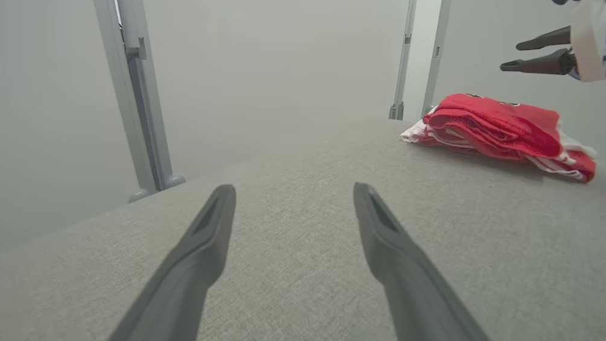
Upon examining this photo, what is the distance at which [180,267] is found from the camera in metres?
0.069

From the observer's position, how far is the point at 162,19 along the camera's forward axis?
1.627ft

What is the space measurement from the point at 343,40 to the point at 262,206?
74.3cm

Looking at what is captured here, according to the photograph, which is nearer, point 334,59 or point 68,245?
point 68,245

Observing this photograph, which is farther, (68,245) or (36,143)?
(36,143)

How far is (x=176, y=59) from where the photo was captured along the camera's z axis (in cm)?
53.3

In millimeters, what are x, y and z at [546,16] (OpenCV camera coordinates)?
(661, -420, 784)

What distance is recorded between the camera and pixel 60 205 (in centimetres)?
44.8

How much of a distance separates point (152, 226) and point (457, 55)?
1.165 meters

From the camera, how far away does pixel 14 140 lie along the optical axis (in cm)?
38.6

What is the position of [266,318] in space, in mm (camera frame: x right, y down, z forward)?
(-19, 77, 151)

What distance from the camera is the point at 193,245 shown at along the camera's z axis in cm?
7.5

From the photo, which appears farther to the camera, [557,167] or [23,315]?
[557,167]

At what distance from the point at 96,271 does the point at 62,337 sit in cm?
4.9

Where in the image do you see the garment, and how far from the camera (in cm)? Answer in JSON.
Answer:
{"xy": [493, 128], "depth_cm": 31.2}

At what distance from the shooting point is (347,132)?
46.9 cm

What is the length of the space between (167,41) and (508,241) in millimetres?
563

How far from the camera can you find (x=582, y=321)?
0.156m
